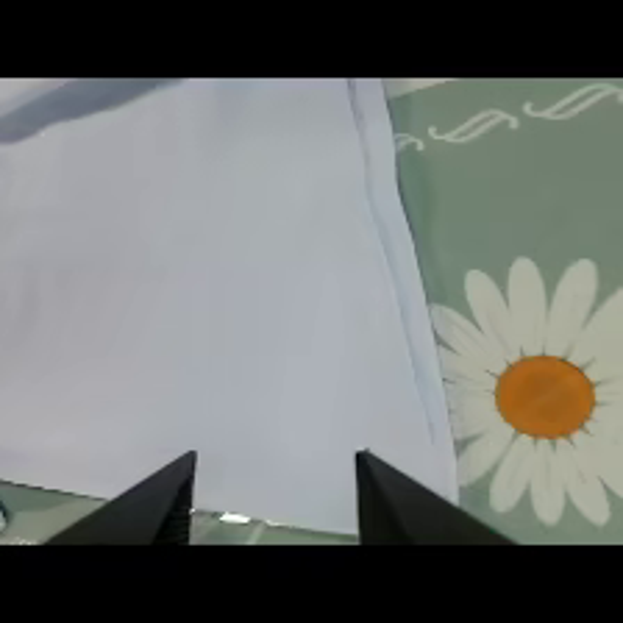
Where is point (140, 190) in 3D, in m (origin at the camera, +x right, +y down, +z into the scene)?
(-0.069, -0.084, 0.340)

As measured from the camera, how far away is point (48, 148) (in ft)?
1.18

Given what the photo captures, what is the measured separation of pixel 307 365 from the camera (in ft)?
1.06

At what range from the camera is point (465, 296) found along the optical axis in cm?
27.3

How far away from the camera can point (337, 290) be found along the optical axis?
301 mm

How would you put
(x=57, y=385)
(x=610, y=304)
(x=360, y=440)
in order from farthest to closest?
(x=57, y=385) → (x=360, y=440) → (x=610, y=304)

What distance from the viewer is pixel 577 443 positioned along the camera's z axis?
0.896ft

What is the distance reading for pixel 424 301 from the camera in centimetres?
28.2

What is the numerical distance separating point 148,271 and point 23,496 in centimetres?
23.4

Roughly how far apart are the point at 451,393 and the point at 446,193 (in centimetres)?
9.0

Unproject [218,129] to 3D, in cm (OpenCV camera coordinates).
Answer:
(-2.5, -10.4, 30.5)

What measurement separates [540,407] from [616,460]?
3.6 centimetres

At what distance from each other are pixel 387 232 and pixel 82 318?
205 millimetres

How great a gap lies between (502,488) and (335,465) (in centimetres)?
8.4

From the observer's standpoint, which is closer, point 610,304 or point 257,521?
point 610,304

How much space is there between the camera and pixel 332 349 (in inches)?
12.32

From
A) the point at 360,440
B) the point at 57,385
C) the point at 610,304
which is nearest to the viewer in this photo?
the point at 610,304

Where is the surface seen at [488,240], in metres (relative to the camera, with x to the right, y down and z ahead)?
(0.089, -0.043, 0.260)

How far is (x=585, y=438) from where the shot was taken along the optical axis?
270 mm

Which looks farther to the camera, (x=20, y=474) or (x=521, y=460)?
(x=20, y=474)

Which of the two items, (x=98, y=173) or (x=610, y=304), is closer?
(x=610, y=304)

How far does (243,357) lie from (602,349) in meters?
0.17

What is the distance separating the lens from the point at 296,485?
1.169 feet
